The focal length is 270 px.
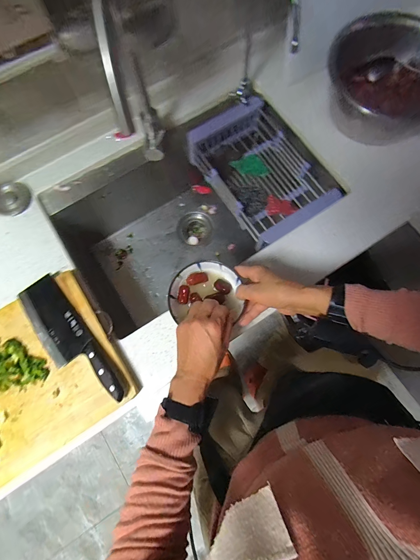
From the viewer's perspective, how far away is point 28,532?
109.8 cm

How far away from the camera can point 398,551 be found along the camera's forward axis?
17.5 cm

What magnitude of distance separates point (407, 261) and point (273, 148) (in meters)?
0.477

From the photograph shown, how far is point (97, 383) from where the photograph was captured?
511 millimetres

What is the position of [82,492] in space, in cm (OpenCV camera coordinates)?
(-53.2, 89.1, 114.1)

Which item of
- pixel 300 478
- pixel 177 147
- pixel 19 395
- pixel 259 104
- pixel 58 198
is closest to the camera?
pixel 300 478

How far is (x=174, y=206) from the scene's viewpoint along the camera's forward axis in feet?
2.827

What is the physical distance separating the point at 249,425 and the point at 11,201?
0.688 meters

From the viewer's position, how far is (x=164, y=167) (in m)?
0.817

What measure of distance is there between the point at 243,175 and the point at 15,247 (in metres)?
0.578

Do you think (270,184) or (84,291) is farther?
(270,184)

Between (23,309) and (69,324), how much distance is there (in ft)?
0.339

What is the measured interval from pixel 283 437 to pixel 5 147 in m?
0.749

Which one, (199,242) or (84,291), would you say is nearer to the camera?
(84,291)

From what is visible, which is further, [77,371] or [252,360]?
[252,360]

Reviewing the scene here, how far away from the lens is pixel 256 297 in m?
0.436

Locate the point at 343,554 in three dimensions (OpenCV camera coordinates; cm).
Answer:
(8.8, 18.0, 17.9)

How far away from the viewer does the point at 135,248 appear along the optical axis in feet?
2.705

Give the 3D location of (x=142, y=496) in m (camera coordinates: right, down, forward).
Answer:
(-0.076, 0.246, 0.310)

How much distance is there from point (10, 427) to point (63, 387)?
4.34 inches

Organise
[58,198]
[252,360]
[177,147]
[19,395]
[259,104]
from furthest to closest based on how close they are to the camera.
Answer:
[252,360]
[177,147]
[259,104]
[58,198]
[19,395]

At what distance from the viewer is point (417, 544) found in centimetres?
17.2

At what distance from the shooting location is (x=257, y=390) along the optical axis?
1.126m
